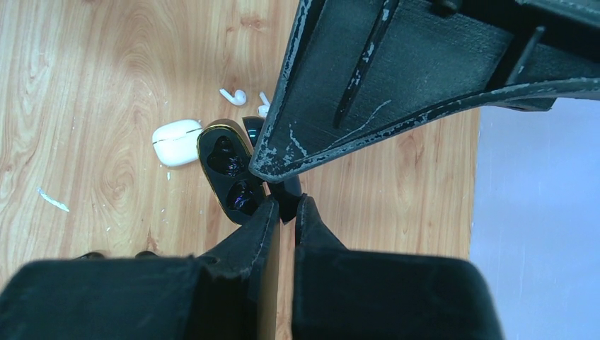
farthest of the spot at (470, 84) and the spot at (223, 65): the spot at (223, 65)
the spot at (94, 61) range from camera: 307 millimeters
extra camera distance the spot at (494, 216) compared to the spot at (50, 319): 462 millimeters
distance camera to the spot at (235, 177): 140 millimeters
distance between the spot at (94, 61) and the spot at (470, 84): 347 millimeters
the spot at (363, 130) distance to camera: 104 millimeters
3D dist the spot at (494, 216) to the spot at (223, 65): 476 millimeters
